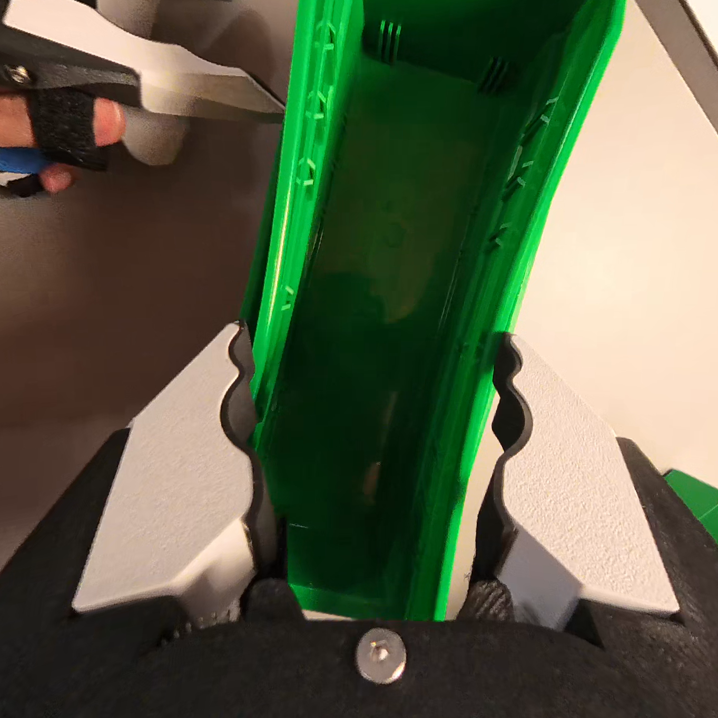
Operator: What's the camera's distance to the surface at (144,84)? No need to be exact.
Robot: 0.17 metres.
Operator: What's the camera's distance to the surface at (527,63)? No need to be exact.
Robot: 0.19 metres.
Operator: What's the camera's distance to the surface at (295,528)? No need to be exact.
Robot: 0.22 metres.
Operator: What's the camera's distance to the surface at (138,583)? No need to be exact.
Robot: 0.06 metres.
Operator: What's the camera's distance to the surface at (182,390)? No need to be exact.
Robot: 0.10 metres.
Operator: What's the camera's distance to the surface at (156,48)? No need to be exact.
Robot: 0.17 metres.
Operator: What depth would a depth sensor at the camera report for the surface at (91,233)? No need to be exact.
Robot: 0.27 metres.
